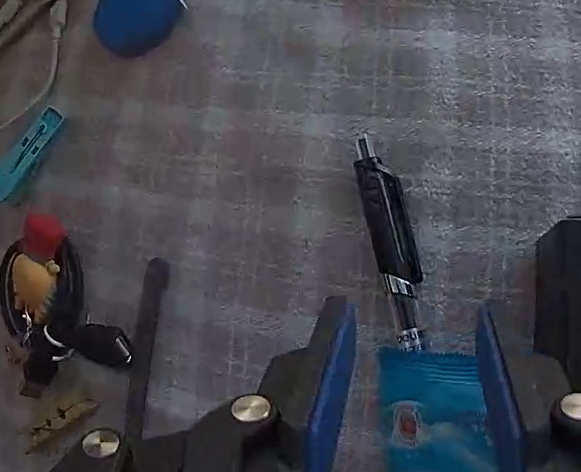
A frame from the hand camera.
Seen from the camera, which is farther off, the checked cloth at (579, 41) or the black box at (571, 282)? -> The checked cloth, by depth.
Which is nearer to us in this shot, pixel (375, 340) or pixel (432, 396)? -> That's pixel (432, 396).
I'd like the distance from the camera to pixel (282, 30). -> About 214 millimetres from the camera.
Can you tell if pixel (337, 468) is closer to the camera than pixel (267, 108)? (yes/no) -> yes
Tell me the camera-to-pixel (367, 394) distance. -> Somewhere near 183 millimetres.
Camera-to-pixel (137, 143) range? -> 229 millimetres or so.
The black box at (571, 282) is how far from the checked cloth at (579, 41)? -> My estimate is 115 millimetres.
